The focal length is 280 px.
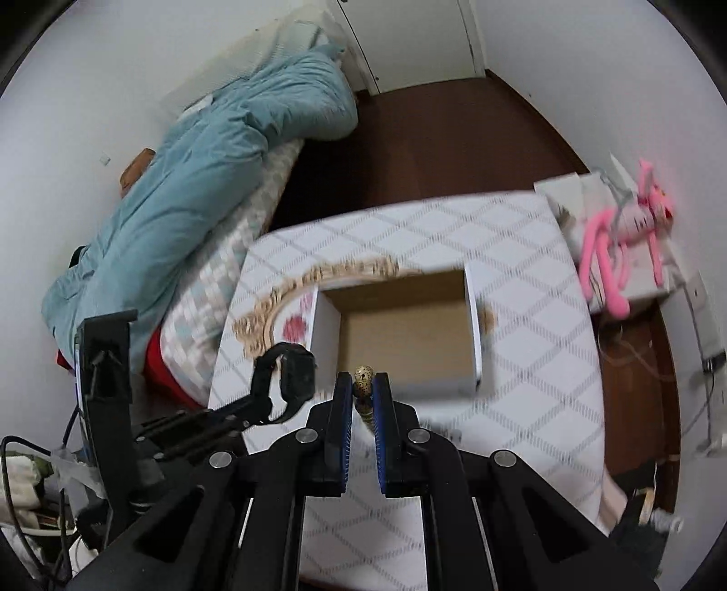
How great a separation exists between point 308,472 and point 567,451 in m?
0.303

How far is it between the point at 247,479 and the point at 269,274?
1.495 feet

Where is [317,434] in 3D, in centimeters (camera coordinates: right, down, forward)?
(-1.4, 3.9, 8.1)

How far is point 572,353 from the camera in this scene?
0.259 m

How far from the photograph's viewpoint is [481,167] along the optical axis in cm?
103.3

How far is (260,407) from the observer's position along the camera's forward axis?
19.7cm

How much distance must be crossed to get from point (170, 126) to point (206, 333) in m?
2.534

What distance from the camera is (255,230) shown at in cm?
59.9

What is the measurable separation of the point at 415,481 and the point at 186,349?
520 mm

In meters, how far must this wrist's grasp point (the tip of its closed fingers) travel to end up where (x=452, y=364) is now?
0.209

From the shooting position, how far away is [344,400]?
0.102 m

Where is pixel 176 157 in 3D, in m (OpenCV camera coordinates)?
(-0.759, -0.621, 0.842)

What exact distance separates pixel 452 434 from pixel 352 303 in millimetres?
202

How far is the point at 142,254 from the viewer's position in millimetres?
421

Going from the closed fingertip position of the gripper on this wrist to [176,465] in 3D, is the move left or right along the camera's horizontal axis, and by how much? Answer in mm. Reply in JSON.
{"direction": "left", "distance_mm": 93}

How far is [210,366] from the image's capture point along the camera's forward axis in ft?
1.527

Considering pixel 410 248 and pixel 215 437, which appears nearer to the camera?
pixel 215 437

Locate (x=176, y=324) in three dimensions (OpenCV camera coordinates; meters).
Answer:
(-0.364, 0.032, 0.466)

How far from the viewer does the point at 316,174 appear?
139.2cm

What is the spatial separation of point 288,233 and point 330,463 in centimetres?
50.4

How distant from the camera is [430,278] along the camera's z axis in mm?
305

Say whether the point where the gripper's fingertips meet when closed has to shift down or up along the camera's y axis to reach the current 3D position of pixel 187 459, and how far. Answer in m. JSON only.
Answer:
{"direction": "down", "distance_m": 0.041}

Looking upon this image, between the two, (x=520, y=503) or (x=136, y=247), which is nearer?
(x=520, y=503)

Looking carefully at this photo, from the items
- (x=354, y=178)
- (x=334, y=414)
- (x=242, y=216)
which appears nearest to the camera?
(x=334, y=414)

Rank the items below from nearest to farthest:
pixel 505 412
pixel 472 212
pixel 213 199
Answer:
1. pixel 505 412
2. pixel 472 212
3. pixel 213 199

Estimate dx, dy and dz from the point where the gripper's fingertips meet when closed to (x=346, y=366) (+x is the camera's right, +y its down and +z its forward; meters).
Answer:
(-0.021, 0.038, 0.225)

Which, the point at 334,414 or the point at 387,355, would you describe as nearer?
the point at 334,414
